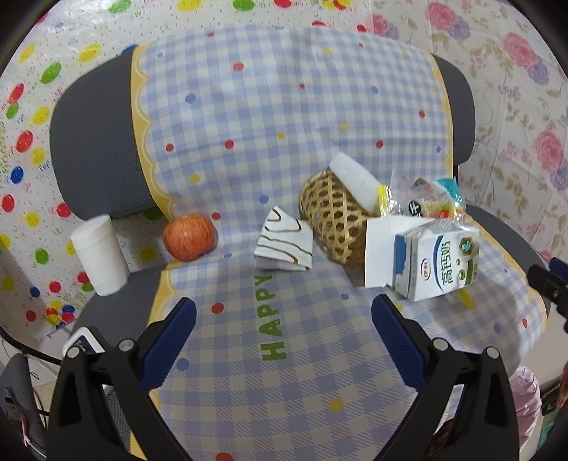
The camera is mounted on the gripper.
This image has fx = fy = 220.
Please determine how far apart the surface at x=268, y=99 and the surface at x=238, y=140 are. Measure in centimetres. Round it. About 7 centimetres.
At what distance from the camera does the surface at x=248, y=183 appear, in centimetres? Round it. The camera is 31 centimetres from the surface at x=248, y=183.
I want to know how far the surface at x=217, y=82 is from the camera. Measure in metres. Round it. The surface at x=217, y=82 sits about 0.23 metres away.
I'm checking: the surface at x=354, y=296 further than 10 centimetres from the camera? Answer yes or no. Yes
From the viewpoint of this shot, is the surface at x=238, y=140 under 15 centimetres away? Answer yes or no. No
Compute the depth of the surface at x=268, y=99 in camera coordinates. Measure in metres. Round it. Depth: 0.25 metres.
